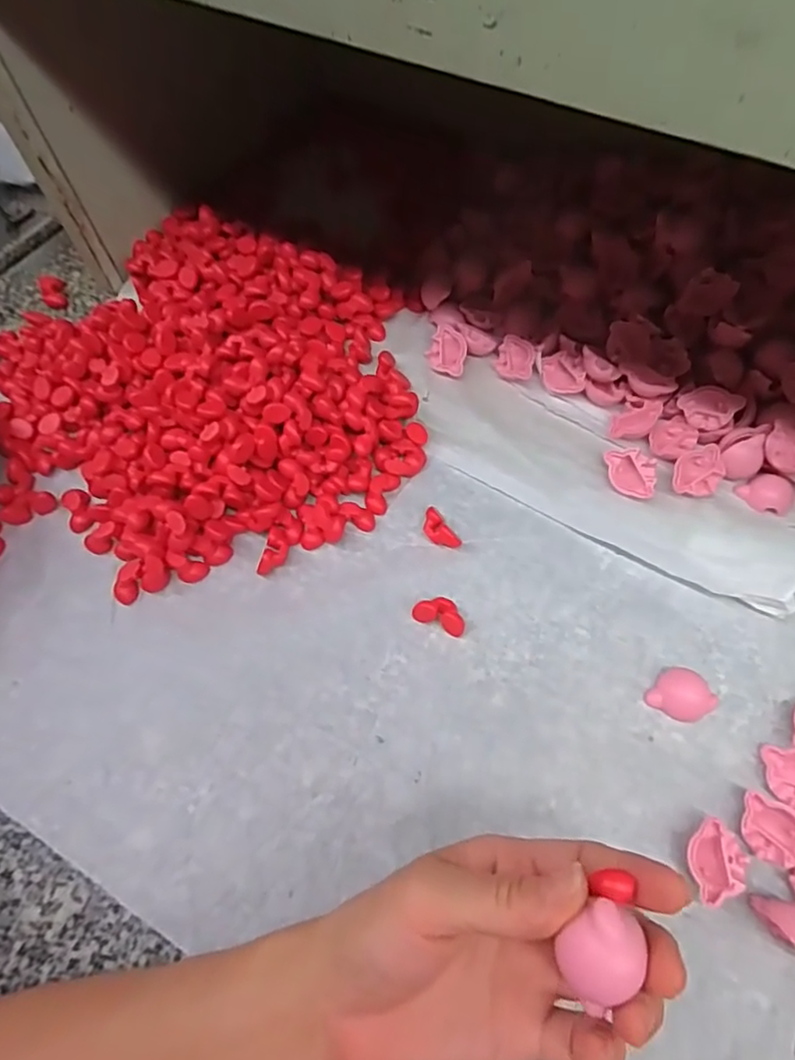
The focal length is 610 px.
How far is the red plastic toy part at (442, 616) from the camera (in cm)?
35.7
